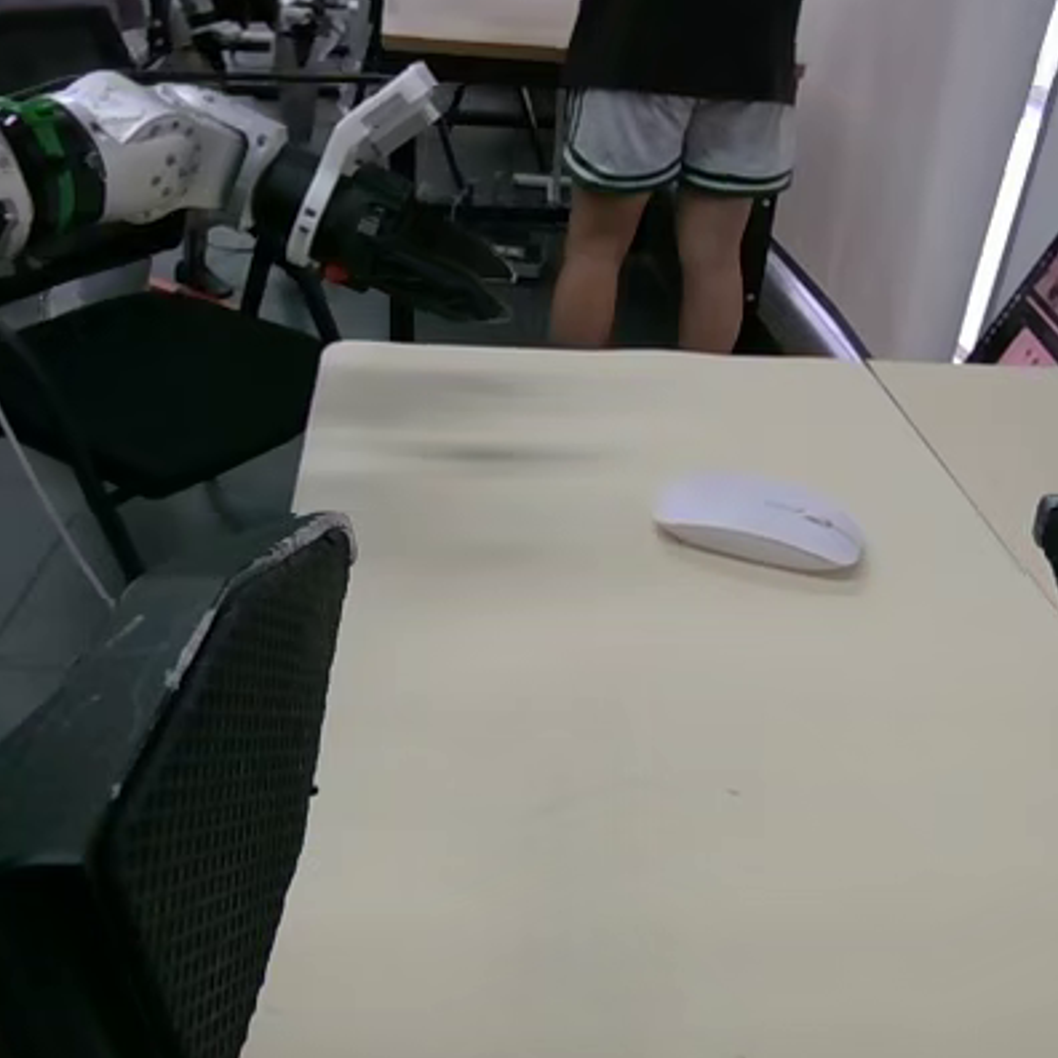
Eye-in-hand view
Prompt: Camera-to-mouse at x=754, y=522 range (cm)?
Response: 54.9 centimetres

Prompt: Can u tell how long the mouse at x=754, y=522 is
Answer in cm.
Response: 10.9 centimetres

